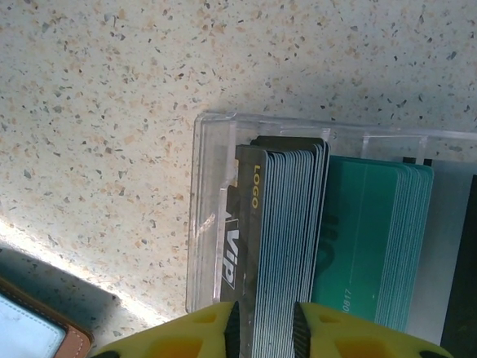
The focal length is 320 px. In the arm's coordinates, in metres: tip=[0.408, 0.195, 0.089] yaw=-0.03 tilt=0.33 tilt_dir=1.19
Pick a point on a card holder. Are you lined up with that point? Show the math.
Card holder: pixel (44, 346)
Where the gripper would land: (260, 289)
Error right in the image ≈ -0.097 m
Error up in the image ≈ -0.041 m
Image right, in the arm's axes = (cos(yaw), sin(yaw)) = (cos(-0.03), sin(-0.03)) = (1.000, -0.030)
Image up, in the arm's axes = (-sin(yaw), cos(yaw)) = (0.030, 1.000)
Move = error right × image right + error up × image up = -0.097 × (1.000, -0.030) + (-0.041) × (0.030, 1.000) = (-0.098, -0.038) m
Target = tip + move = (0.408, 0.195) + (-0.098, -0.038) = (0.310, 0.157) m
Length of the move = √((-0.098)² + (-0.038)²) = 0.105 m
Lined up (within 0.02 m)? 0.105 ≥ 0.02, so no
